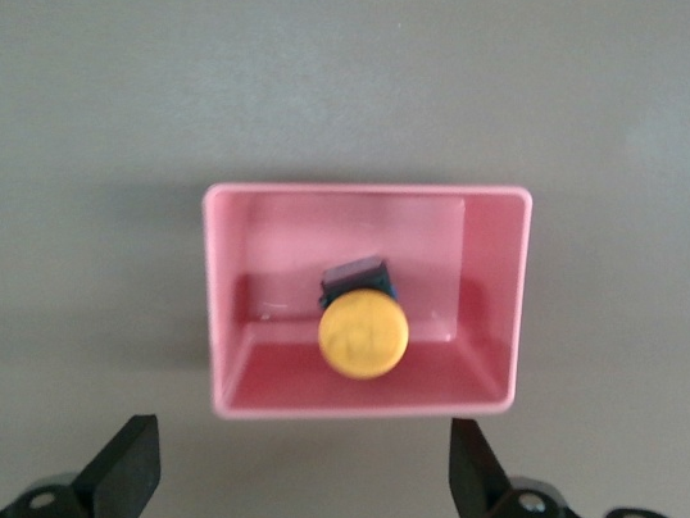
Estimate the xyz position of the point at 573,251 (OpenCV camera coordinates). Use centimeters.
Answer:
(13.9, -0.4, 30.2)

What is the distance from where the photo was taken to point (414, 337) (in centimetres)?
30.5

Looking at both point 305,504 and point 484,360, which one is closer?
point 484,360

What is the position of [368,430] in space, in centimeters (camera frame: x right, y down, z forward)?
(1.5, 10.8, 31.5)

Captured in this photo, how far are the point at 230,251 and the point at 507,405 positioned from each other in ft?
0.51

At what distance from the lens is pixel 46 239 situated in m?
0.28

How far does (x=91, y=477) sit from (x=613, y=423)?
12.74 inches

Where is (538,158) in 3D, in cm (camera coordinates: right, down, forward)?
(11.3, -5.9, 28.8)

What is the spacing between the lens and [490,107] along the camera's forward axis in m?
0.28

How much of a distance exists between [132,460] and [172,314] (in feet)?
0.55

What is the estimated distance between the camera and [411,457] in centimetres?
32.2

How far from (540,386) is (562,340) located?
0.03 m

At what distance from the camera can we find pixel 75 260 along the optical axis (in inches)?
10.96

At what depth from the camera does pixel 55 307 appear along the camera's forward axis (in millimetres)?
283

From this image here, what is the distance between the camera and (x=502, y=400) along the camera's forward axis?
0.24m

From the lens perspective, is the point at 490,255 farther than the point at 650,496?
No

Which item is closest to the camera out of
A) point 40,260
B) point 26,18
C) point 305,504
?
point 26,18

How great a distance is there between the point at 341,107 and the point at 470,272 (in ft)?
0.39

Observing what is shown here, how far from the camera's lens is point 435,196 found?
0.28 m

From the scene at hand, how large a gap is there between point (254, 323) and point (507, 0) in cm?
23.1

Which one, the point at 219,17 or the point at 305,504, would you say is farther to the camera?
the point at 305,504

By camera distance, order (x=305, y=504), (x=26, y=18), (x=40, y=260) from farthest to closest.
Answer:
(x=305, y=504), (x=40, y=260), (x=26, y=18)

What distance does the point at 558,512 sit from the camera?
0.10m
